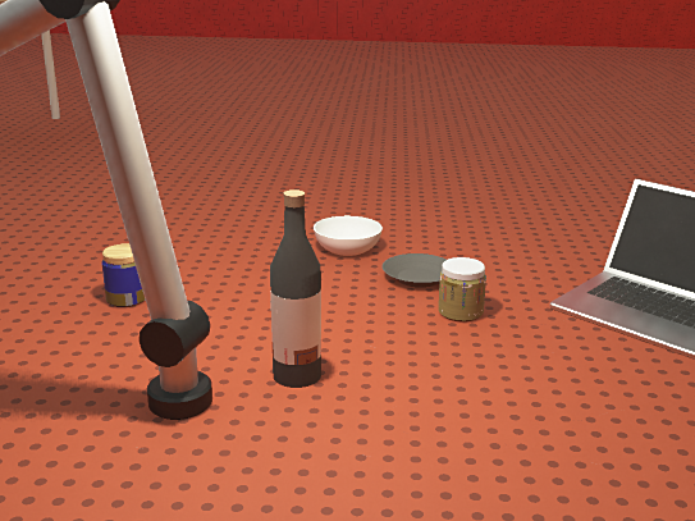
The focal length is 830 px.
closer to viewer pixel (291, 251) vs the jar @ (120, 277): pixel (291, 251)
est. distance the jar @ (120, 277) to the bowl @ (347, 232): 54 centimetres
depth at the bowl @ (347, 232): 185 centimetres
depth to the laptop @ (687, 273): 158 centimetres
